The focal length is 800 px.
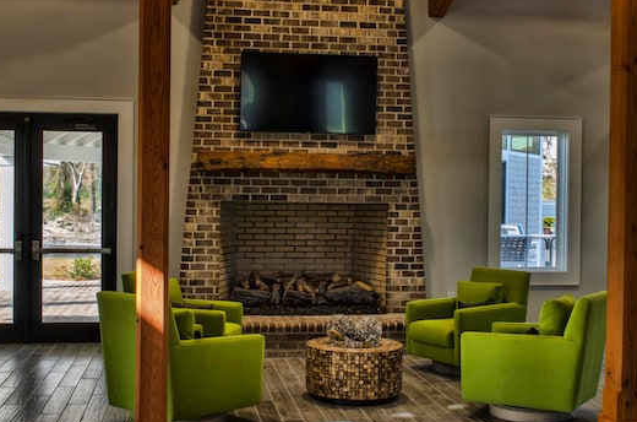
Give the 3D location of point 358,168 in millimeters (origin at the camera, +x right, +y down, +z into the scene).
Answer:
(400, -424, 8027)

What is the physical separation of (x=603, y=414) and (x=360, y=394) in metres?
1.63

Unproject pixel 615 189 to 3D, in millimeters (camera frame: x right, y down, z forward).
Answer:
(1830, -132, 4919)

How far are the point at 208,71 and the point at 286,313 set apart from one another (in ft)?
8.38

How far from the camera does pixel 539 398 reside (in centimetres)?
517

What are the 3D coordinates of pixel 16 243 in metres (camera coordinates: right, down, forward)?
(-3.09, 0.33, 8.17)

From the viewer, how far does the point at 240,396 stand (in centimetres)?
510

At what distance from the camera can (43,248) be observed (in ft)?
27.0

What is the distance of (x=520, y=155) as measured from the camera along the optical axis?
8958 mm

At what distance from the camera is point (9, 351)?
25.4 ft

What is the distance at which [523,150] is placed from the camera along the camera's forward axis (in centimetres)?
896

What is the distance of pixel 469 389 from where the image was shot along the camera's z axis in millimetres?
5385

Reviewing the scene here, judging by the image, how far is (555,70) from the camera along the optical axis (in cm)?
895

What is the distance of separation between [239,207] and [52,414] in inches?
145

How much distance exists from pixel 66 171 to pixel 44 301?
1359mm

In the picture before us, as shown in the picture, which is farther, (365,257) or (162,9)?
(365,257)

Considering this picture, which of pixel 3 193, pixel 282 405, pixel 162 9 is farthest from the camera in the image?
pixel 3 193

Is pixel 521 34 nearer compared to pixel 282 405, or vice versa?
pixel 282 405

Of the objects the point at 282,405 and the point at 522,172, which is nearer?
the point at 282,405

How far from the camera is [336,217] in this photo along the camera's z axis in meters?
8.86

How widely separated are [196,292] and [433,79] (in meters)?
3.42

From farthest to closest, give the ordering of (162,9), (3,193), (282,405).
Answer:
(3,193) > (282,405) > (162,9)

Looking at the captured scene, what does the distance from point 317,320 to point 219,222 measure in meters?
1.41
